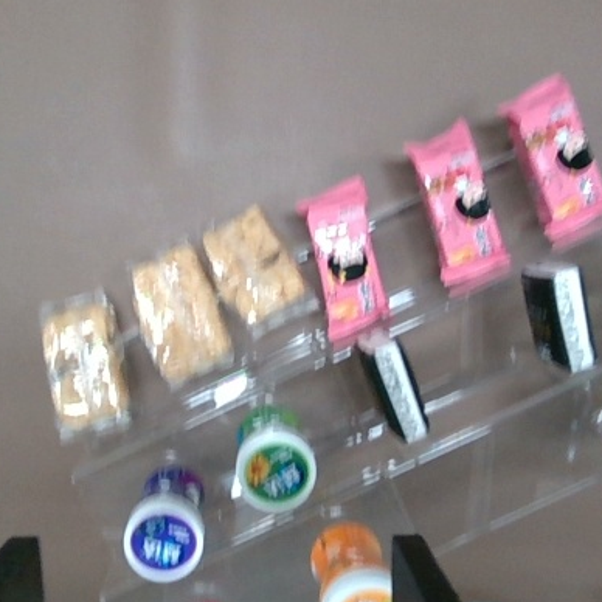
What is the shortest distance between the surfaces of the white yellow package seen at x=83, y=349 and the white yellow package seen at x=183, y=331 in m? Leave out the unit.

0.018

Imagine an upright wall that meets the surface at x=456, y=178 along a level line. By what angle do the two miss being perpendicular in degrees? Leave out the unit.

6

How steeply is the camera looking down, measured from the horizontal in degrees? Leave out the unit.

83

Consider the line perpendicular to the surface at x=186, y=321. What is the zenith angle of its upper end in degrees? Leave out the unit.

20

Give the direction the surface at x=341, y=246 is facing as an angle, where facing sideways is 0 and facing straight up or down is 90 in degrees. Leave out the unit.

87

